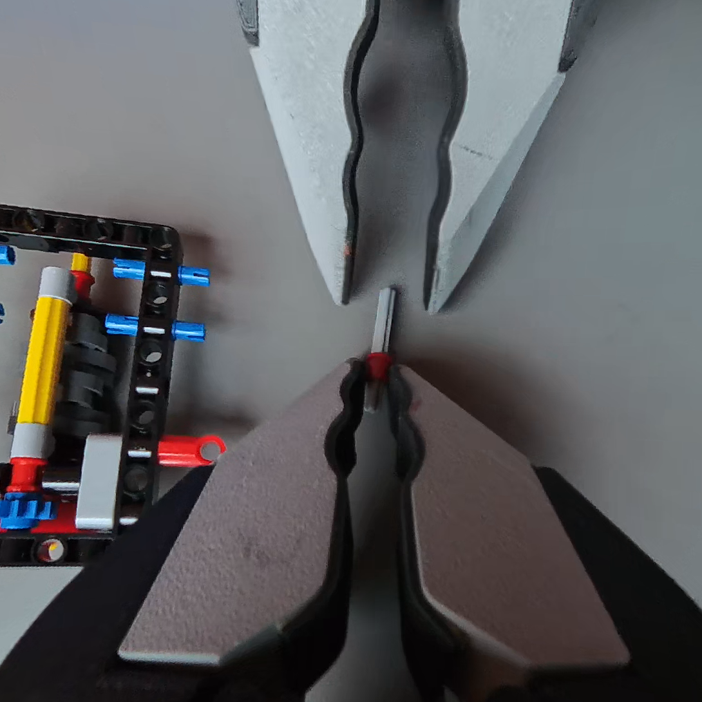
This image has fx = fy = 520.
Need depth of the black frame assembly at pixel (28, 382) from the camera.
5.0 inches or so.
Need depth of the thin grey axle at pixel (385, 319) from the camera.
6.1 inches or so.
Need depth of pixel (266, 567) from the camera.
2.9 inches or so.
